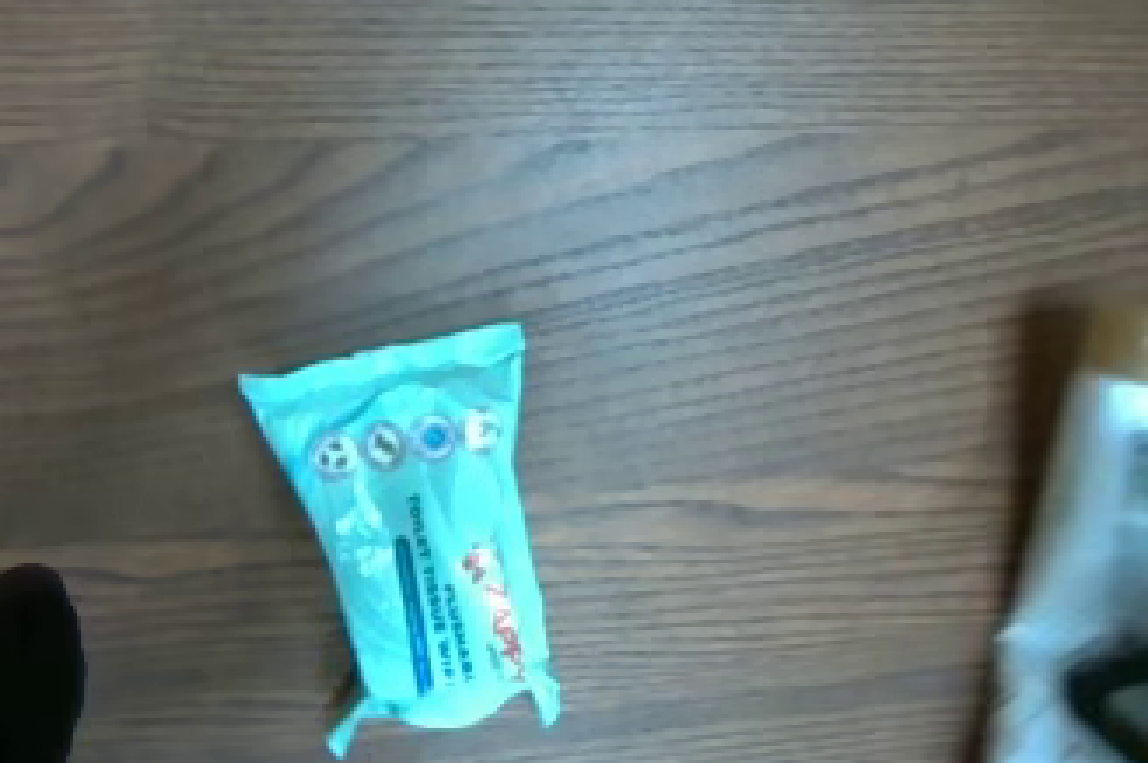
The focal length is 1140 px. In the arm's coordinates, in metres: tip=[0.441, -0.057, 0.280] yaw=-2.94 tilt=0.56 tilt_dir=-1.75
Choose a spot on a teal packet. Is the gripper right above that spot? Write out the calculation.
Teal packet: at (390, 421)
Where the gripper would land: (458, 386)
Error right in the image ≈ -0.020 m
Error up in the image ≈ -0.010 m
Image right, in the arm's axes = (cos(yaw), sin(yaw)) = (cos(-2.94), sin(-2.94)) = (-0.980, -0.200)
Image up, in the arm's axes = (-sin(yaw), cos(yaw)) = (0.200, -0.980)
Move = error right × image right + error up × image up = -0.020 × (-0.980, -0.200) + (-0.010) × (0.200, -0.980) = (0.018, 0.014) m
New position = tip + move = (0.441, -0.057) + (0.018, 0.014) = (0.459, -0.043) m
Distance to move = √(0.018² + 0.014²) = 0.023 m
Lined up (within 0.02 m)? 0.023 ≥ 0.02, so no
